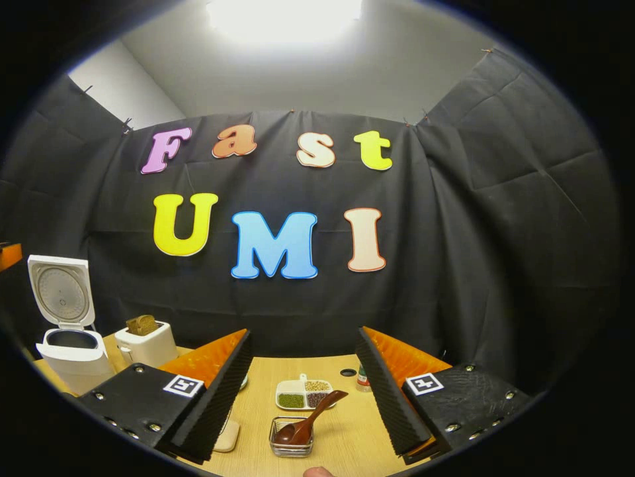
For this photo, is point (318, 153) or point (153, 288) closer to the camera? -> point (153, 288)
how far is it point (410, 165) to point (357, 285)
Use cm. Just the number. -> 73.7
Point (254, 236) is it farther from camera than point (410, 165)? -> no
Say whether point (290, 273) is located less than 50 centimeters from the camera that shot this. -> no
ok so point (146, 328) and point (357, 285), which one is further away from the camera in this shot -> point (357, 285)
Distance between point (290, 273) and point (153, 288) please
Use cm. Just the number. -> 65.8
